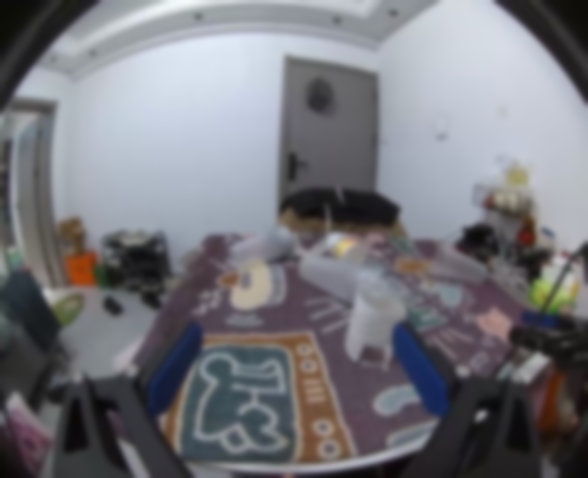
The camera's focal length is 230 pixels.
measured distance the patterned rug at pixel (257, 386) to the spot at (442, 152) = 145cm
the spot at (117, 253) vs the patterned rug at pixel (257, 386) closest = the patterned rug at pixel (257, 386)
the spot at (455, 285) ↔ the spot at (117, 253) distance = 230cm
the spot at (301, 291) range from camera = 43cm
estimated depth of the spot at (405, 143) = 141cm
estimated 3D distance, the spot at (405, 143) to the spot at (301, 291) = 156cm
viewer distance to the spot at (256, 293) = 41cm
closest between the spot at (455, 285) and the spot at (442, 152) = the spot at (455, 285)
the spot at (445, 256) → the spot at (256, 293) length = 44cm
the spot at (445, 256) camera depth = 46cm
